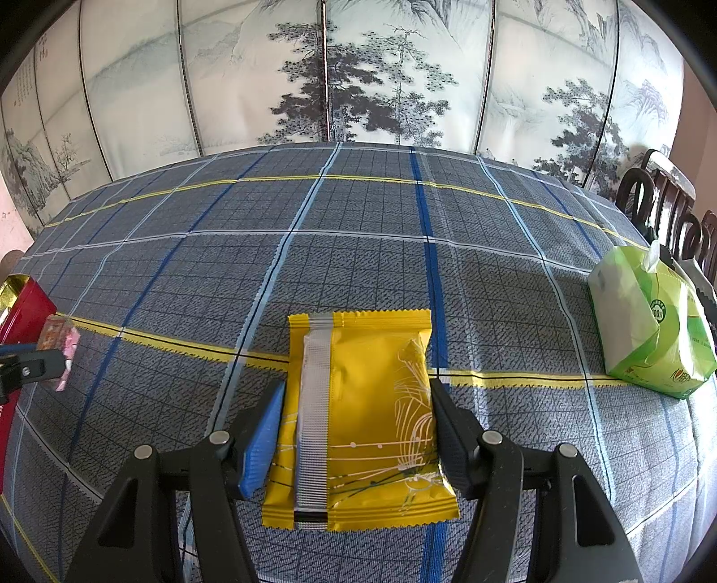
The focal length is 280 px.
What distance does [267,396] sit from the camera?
0.307ft

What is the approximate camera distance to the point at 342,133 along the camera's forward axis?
708 millimetres

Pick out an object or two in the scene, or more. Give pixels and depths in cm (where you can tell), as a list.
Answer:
- yellow foil snack packet [363, 422]: 9.3 cm
- painted folding screen [359, 81]: 57.6 cm
- green tissue pack [645, 332]

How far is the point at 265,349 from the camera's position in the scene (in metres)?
0.137

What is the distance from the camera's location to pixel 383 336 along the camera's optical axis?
11.9cm

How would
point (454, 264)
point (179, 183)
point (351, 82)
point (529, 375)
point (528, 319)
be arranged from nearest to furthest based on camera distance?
1. point (529, 375)
2. point (528, 319)
3. point (454, 264)
4. point (179, 183)
5. point (351, 82)

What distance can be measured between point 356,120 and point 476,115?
15.05 inches

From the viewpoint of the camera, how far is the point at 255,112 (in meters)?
0.660

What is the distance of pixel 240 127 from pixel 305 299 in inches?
34.35

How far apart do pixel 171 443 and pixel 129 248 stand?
0.214 metres

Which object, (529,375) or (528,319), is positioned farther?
(528,319)

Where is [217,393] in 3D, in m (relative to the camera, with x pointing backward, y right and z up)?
(-0.121, -0.067, -0.041)

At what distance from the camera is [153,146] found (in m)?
0.699

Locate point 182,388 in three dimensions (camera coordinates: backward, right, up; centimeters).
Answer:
(-12.1, -9.0, -4.1)

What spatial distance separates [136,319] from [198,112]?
3.006ft

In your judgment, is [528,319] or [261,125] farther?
[261,125]

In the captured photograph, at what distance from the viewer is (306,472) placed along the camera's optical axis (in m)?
0.079

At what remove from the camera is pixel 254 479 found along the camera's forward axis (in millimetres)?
66
